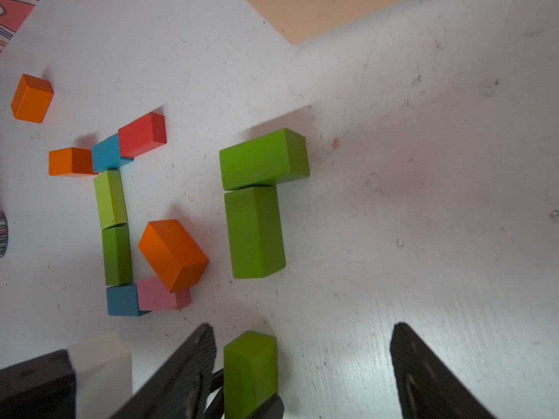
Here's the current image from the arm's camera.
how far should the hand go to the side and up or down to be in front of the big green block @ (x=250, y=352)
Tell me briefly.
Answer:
4.1cm to the left and 9.4cm down should do it.
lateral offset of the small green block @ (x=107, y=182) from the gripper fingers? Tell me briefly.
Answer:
I'd say 23.2cm to the left.
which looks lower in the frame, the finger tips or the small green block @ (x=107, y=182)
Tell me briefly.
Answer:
In the frame, the finger tips appear lower than the small green block @ (x=107, y=182).
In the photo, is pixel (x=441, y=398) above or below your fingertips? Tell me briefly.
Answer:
In the photo, pixel (x=441, y=398) is below the fingertips.
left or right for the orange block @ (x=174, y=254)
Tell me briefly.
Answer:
Left.
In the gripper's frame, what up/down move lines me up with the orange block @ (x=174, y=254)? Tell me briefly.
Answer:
You'd move 6.0cm down.
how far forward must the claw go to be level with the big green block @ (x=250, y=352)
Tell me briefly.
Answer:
Looks like 5.6cm.
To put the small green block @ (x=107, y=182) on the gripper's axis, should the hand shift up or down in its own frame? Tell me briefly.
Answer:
Move down.
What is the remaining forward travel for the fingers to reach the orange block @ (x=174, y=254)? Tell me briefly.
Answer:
It's 11.6cm.
